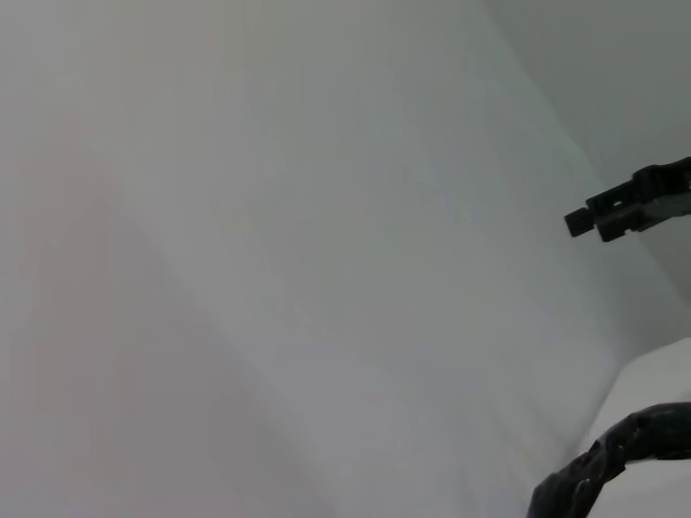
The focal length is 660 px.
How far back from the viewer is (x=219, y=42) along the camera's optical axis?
1.790 feet

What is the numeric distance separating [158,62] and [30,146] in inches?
5.49

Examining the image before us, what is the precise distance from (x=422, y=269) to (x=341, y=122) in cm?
16.0

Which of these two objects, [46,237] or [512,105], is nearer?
[46,237]

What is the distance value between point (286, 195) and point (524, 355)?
326 millimetres

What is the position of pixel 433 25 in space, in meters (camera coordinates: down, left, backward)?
(-0.297, -0.119, -0.830)

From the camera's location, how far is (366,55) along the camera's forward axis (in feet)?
2.29

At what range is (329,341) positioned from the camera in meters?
0.50

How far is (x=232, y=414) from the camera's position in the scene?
15.95 inches

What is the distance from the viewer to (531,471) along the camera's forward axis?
2.055 ft

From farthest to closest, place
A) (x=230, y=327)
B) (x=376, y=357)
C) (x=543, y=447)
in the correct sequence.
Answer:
(x=543, y=447) > (x=376, y=357) > (x=230, y=327)

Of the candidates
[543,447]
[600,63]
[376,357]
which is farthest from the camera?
[600,63]

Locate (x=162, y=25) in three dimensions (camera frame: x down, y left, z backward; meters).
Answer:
(-0.181, 0.134, -0.508)

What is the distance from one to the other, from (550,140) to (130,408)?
2.571 ft

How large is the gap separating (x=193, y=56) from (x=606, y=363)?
603 mm

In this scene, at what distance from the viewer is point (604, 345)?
0.82 meters

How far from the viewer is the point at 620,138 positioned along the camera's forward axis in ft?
3.18

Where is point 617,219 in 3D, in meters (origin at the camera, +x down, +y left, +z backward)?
(-0.028, -0.186, -0.442)

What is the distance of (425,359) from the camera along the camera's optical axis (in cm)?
57.8

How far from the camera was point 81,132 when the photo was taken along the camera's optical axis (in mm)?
418

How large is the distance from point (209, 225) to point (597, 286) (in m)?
0.59

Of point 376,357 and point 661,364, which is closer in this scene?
point 376,357

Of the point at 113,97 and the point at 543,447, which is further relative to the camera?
the point at 543,447
